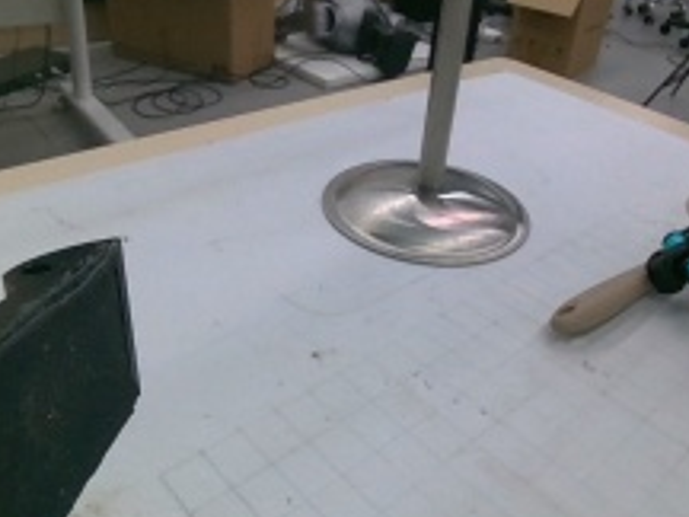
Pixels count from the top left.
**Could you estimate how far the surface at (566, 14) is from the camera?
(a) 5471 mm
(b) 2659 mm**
b

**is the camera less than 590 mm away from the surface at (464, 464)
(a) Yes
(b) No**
a

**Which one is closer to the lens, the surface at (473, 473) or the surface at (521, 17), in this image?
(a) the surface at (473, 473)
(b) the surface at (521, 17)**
a

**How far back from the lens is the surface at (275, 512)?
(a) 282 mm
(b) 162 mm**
a

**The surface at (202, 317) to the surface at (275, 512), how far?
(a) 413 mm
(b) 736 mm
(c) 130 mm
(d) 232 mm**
c

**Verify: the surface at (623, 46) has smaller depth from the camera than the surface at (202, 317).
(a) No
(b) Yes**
a

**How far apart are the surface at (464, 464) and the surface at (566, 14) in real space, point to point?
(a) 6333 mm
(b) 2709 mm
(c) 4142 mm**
b

